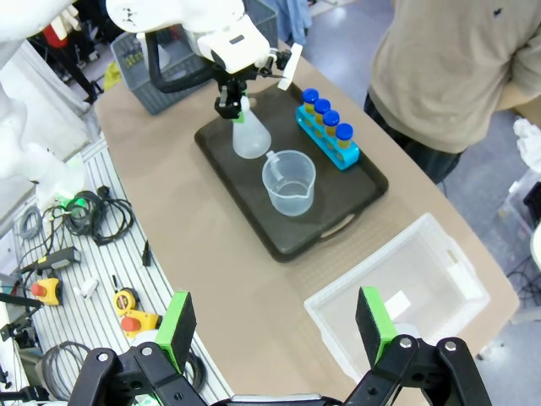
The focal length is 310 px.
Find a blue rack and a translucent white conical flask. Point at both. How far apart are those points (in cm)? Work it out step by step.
Blue rack: pixel (342, 156), depth: about 61.1 cm
Translucent white conical flask: pixel (252, 139), depth: about 61.9 cm
Gap in the image plane: about 18.9 cm
Depth gap = 61.9 - 61.1 = 0.8 cm
Total distance = sqrt(gap in the image plane^2 + depth gap^2) = sqrt(18.9^2 + 0.8^2) = 18.9 cm
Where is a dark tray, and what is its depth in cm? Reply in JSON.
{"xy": [347, 192], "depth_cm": 63.6}
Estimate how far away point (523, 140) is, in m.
1.507
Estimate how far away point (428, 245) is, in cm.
56.0
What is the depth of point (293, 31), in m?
1.805
